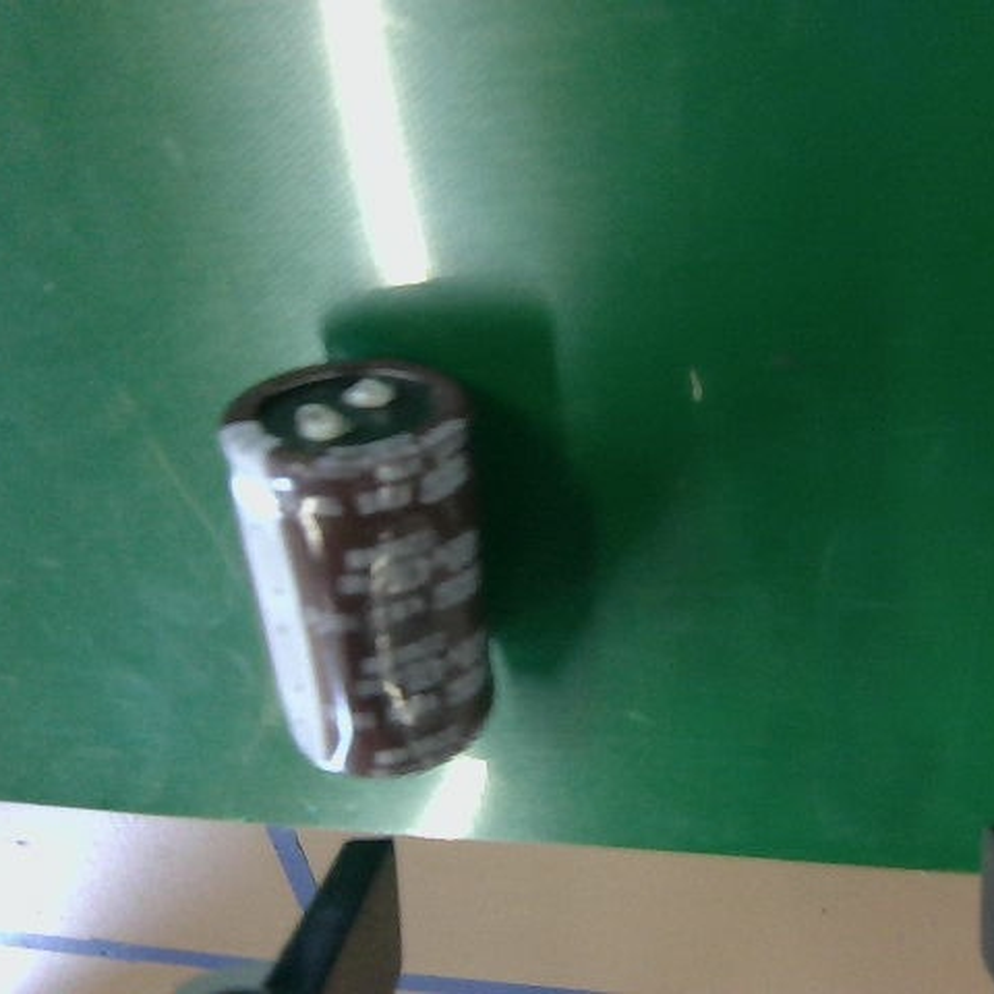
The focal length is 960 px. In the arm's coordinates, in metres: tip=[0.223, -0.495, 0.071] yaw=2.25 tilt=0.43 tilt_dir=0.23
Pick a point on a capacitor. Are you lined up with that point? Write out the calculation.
Capacitor: pixel (351, 466)
Going straight down, the gripper lands at: (685, 838)
Error right in the picture ≈ -0.036 m
Error up in the picture ≈ 0.080 m
Picture right, in the arm's axes = (cos(yaw), sin(yaw)) = (cos(2.25), sin(2.25)) = (-0.628, 0.778)
Picture up, in the arm's axes = (-sin(yaw), cos(yaw)) = (-0.778, -0.628)
Move = error right * picture right + error up * picture up = -0.036 * (-0.628, 0.778) + 0.080 * (-0.778, -0.628) = (-0.040, -0.078) m
Target = tip + move = (0.223, -0.495) + (-0.040, -0.078) = (0.183, -0.573) m
Distance to move = sqrt((-0.040)^2 + (-0.078)^2) = 0.088 m
Lined up (within 0.02 m)? 0.088 >= 0.02, so no
